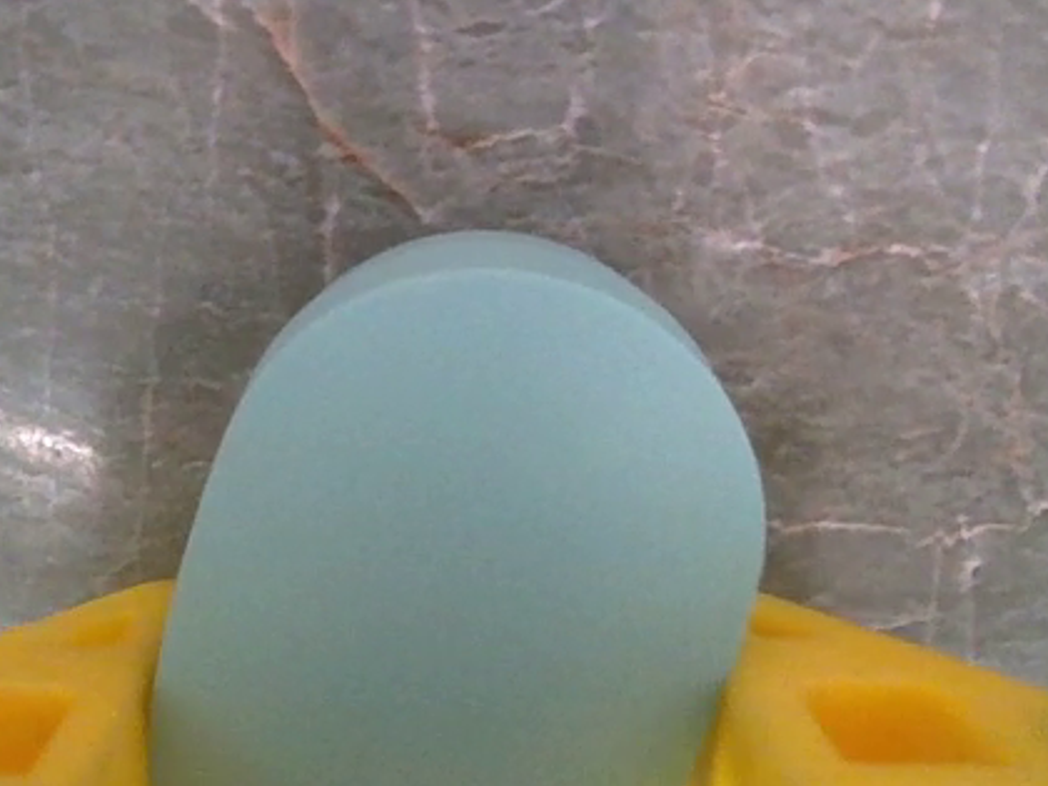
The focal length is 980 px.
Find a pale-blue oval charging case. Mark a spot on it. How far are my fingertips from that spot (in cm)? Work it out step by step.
Where the fingertips would meet: pixel (435, 625), depth ≈ 9.3 cm
Pale-blue oval charging case: pixel (467, 577), depth ≈ 7.0 cm
Forward = object depth − fingertip depth = 7.0 − 9.3 = -2.3 cm
Right of the fingertips ≈ 0.2 cm
Down from the fingertips ≈ -1.2 cm
Straight-line distance = √(forward² + right² + down²) = √((-2.3)² + 0.2² + (-1.2)²) = 2.6 cm
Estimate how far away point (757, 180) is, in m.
0.09
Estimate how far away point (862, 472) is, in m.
0.09
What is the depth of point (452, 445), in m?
0.07
